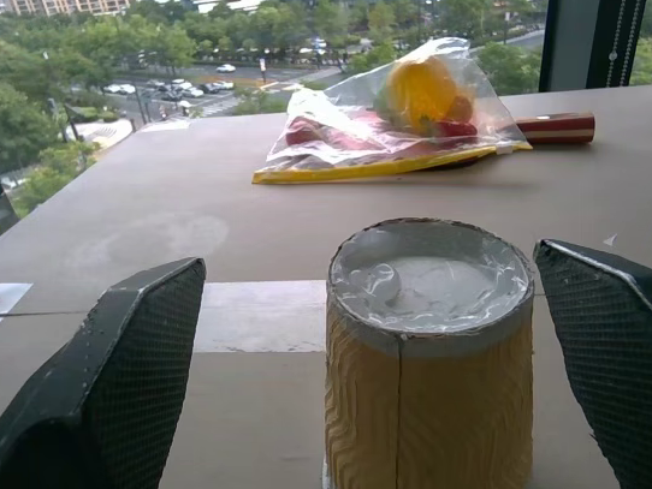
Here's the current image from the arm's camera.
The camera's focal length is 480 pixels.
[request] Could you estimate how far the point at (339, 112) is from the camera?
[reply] 463 millimeters
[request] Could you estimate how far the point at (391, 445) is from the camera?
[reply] 120 millimeters
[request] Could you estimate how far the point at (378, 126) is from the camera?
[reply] 444 millimeters
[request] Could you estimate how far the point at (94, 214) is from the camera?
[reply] 409 millimeters
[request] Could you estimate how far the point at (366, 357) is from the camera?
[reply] 113 millimeters
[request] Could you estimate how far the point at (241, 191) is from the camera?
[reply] 424 millimeters
